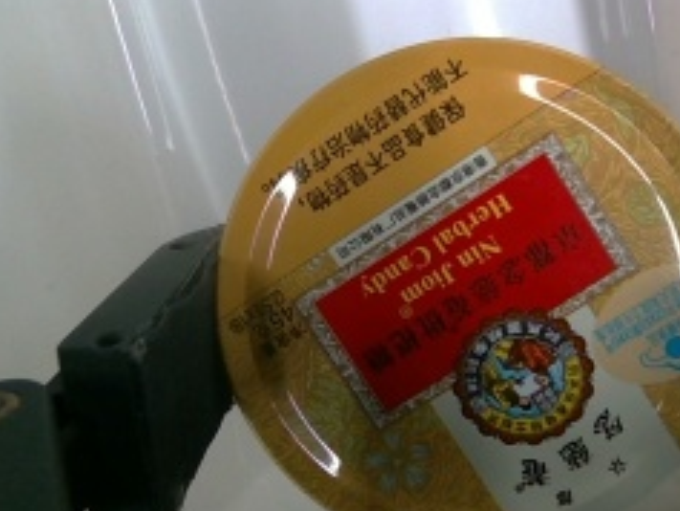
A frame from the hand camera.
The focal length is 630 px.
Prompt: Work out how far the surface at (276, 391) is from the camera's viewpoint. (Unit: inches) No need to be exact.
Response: 3 inches

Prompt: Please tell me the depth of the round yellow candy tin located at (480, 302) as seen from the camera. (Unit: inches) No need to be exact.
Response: 3 inches

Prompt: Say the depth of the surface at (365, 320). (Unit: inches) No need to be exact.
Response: 3 inches

